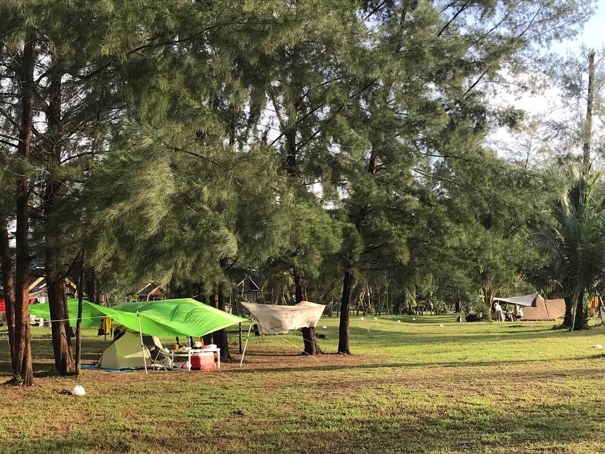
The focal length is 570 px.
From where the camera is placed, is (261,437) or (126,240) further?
(126,240)

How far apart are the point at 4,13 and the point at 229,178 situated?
301 centimetres

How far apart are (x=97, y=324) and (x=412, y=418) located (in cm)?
1621

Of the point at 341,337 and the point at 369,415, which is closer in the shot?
the point at 369,415

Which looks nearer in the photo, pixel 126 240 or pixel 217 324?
pixel 126 240

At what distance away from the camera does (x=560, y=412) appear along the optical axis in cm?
647

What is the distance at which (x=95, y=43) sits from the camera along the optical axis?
6.11 metres

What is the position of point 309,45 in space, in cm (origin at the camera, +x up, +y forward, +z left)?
(282, 889, -11)

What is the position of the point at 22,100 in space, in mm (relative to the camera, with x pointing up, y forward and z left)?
(1817, 8273, 4040)

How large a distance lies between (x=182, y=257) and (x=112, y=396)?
2671 mm

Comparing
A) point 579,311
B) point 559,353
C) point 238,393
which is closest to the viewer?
point 238,393

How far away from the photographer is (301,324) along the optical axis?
13.6 m

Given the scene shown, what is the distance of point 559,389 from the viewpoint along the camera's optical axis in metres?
8.07

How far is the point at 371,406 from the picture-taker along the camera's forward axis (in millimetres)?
7074

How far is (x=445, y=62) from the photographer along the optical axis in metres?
11.3

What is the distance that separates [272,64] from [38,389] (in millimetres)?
6039

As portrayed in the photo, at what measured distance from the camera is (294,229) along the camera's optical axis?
9.34 meters

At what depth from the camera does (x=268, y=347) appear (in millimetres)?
17594

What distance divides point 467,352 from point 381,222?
4.91m

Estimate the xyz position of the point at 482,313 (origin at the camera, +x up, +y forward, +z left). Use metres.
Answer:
(-1.84, 12.15, -3.81)

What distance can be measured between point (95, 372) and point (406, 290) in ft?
23.4

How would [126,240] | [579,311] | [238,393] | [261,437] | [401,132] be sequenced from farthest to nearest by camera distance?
[579,311]
[401,132]
[238,393]
[126,240]
[261,437]

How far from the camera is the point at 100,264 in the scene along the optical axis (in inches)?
306
